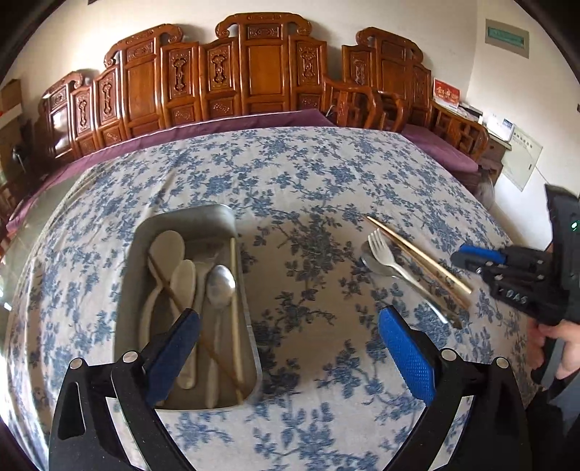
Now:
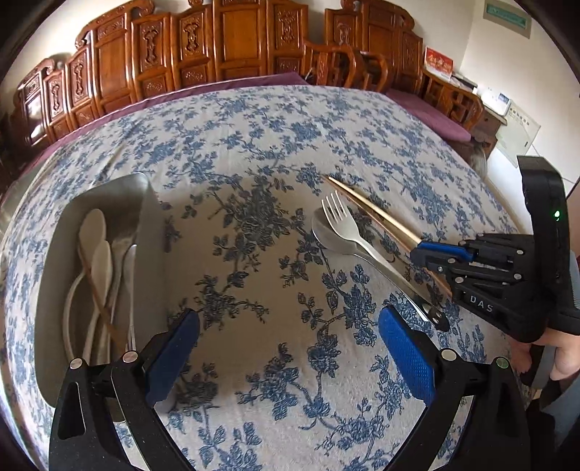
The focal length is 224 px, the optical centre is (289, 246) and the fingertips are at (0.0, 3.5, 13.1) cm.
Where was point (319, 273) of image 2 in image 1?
[368, 289]
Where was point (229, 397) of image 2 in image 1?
[309, 384]
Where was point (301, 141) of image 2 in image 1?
[341, 184]
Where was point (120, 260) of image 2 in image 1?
[203, 277]
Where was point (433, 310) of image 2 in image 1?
[450, 315]
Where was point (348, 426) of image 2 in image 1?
[397, 400]
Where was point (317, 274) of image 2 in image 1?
[367, 290]
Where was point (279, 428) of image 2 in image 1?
[348, 405]
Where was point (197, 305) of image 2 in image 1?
[278, 315]
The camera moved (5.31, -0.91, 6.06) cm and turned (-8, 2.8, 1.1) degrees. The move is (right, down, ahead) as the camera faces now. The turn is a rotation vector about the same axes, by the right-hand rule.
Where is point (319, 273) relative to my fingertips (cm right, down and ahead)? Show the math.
In image 1: (368, 289)
Lens distortion: too large to triangulate
Estimated depth ≈ 18.7 cm
Right of the camera = (x - centre x) · depth / focal length = (319 - 289) · 18.7 / 224 = 2.5 cm
Down from the camera = (y - centre y) · depth / focal length = (273 - 246) · 18.7 / 224 = 2.3 cm
Offset = (right, down, depth) - fingertips = (2.5, 2.3, 18.7) - (0.0, 3.5, 13.1) = (2.5, -1.2, 5.6) cm
Between the fingers? no
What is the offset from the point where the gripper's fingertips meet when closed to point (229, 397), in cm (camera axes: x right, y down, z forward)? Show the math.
In image 1: (309, 384)
Lens distortion: too large to triangulate
Estimated depth ≈ 12.6 cm
Right of the camera ≈ -4.2 cm
Down from the camera ≈ 10.6 cm
Offset = (right, down, depth) - fingertips = (-4.2, 10.6, 12.6) - (0.0, 3.5, 13.1) = (-4.2, 7.1, -0.5) cm
Between the fingers? no
